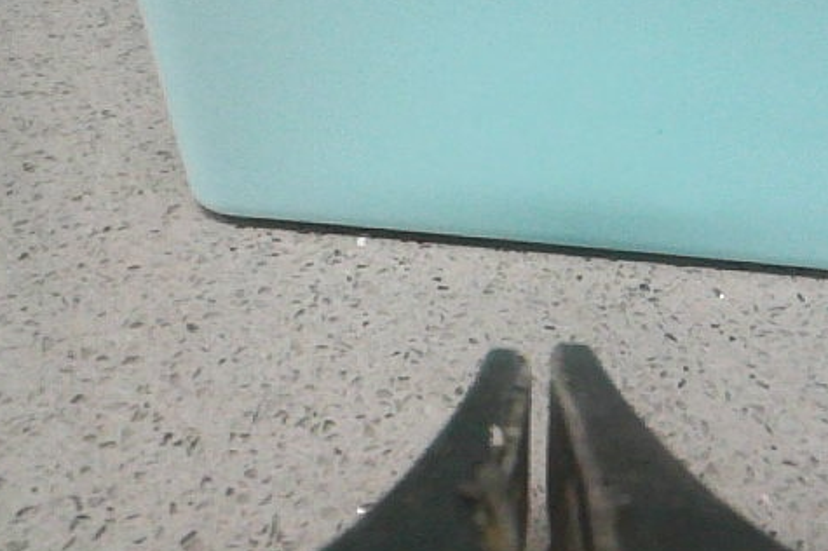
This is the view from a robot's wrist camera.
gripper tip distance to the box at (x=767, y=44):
3.8 inches.
